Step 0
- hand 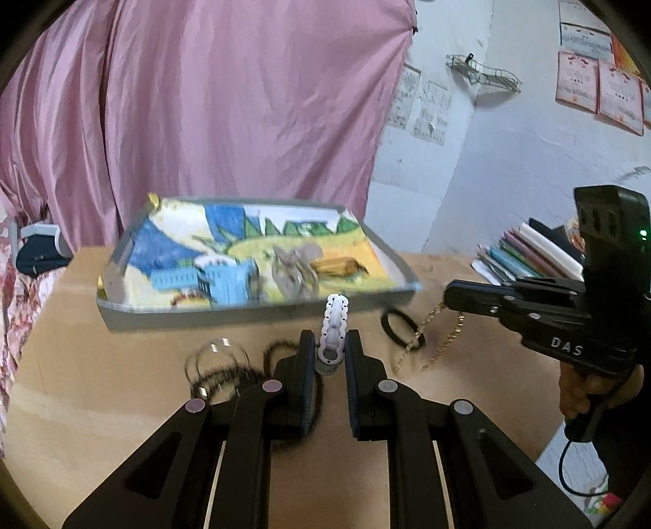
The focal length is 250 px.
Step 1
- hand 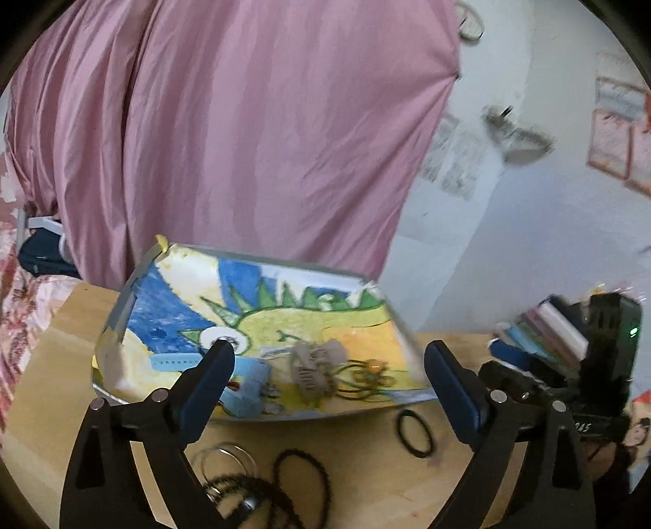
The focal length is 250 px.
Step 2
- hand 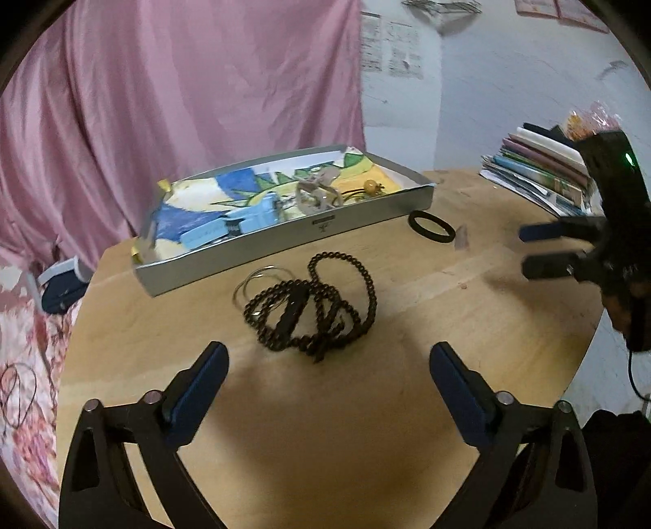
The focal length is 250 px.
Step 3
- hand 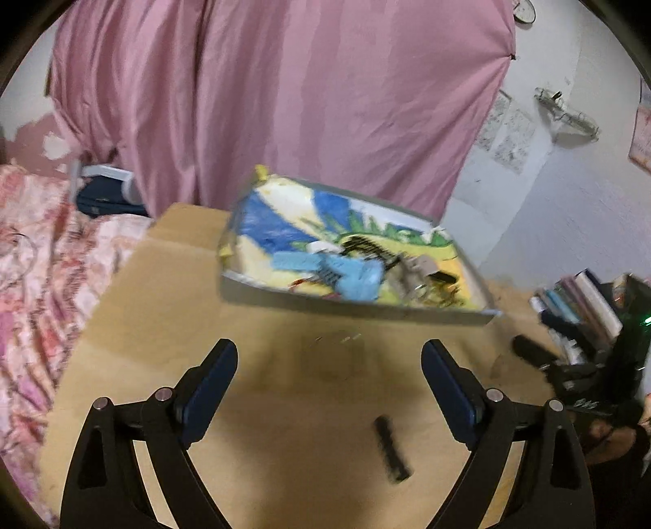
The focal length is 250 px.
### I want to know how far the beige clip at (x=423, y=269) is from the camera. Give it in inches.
10.7

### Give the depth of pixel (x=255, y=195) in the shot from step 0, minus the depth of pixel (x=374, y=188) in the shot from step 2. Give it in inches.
19.7

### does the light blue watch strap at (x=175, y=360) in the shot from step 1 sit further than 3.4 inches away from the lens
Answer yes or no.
yes

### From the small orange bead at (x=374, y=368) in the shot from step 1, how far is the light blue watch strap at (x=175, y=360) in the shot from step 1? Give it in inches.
8.1

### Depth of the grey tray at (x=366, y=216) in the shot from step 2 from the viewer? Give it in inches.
10.1

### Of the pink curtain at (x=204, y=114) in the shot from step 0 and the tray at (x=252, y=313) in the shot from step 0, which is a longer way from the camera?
pink curtain

